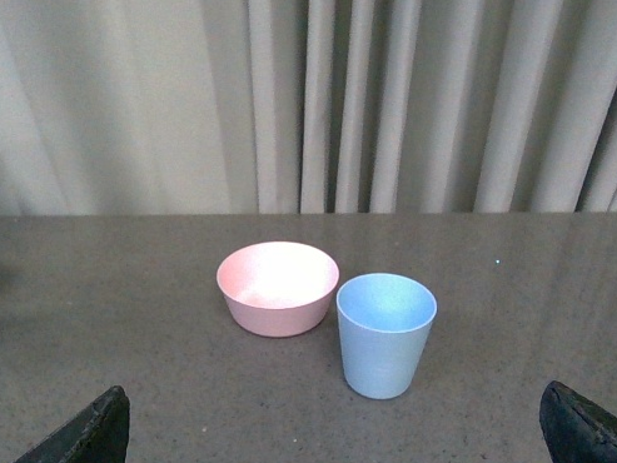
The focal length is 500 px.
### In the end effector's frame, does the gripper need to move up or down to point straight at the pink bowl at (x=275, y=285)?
Down

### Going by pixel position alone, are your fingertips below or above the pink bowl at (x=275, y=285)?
Below

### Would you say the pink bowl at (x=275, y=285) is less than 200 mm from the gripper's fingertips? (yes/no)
No

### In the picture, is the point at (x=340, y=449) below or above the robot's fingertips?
Below

